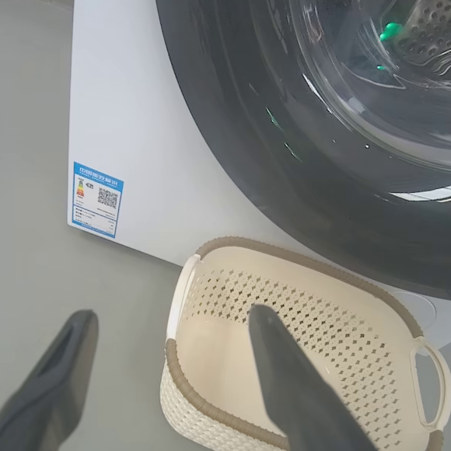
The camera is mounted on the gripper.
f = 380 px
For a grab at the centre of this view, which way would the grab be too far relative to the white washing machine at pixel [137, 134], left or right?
Right.
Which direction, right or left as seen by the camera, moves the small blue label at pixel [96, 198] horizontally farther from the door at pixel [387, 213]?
Left.
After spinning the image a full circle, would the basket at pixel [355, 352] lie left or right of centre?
Right.
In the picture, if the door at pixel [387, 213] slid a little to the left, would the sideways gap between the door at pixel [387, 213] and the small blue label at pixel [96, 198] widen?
No.
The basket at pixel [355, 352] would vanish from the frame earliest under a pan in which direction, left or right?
Left.
